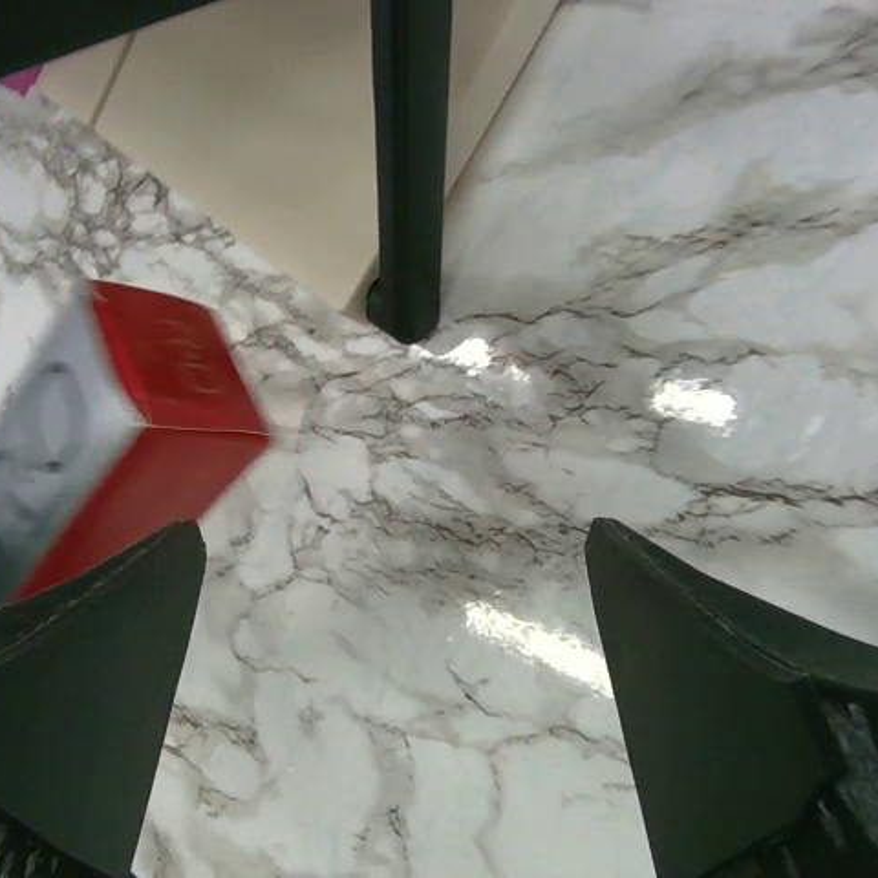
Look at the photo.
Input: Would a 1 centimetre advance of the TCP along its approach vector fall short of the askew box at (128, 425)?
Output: Yep.
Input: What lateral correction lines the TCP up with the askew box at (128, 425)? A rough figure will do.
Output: Left: 6 centimetres.
